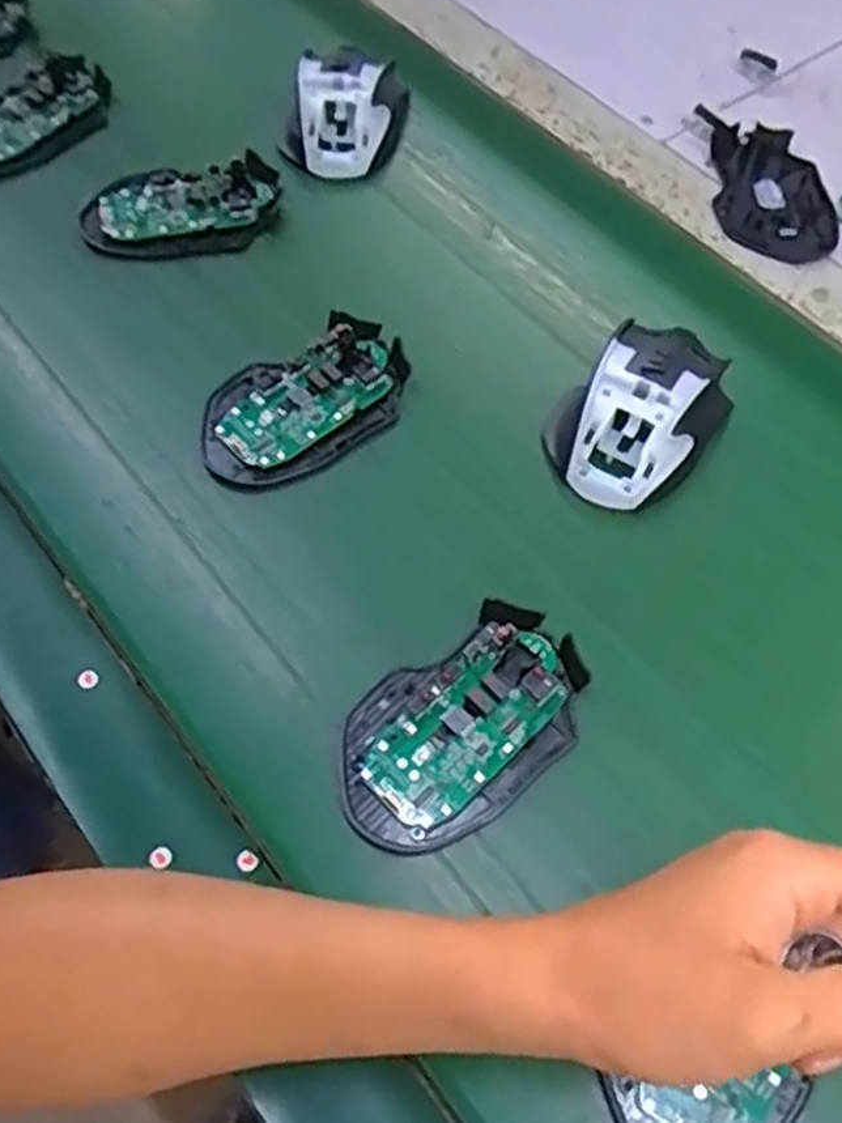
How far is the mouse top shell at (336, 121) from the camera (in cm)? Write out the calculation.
Edges: (344, 44), (344, 181)
Actual size ≈ 8.6 cm
Size in the image = 181 - 44 = 137 px
Focal length ≈ 940 px
Distance from the camera = focal length · actual size / size in the image = 940 · 8.6 / 137 = 59.0 cm
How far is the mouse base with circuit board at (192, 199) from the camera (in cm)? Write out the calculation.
Edges: (81, 234), (282, 189)
Actual size ≈ 12.1 cm
Size in the image = √((282 - 81)² + (234 - 189)²) = 206 px
Distance from the camera = focal length · actual size / size in the image = 940 · 12.1 / 206 = 55.2 cm
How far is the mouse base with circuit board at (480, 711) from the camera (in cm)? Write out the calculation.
Edges: (345, 818), (575, 644)
Actual size ≈ 12.1 cm
Size in the image = √((575 - 345)² + (818 - 644)²) = 288 px
Distance from the camera = focal length · actual size / size in the image = 940 · 12.1 / 288 = 39.5 cm
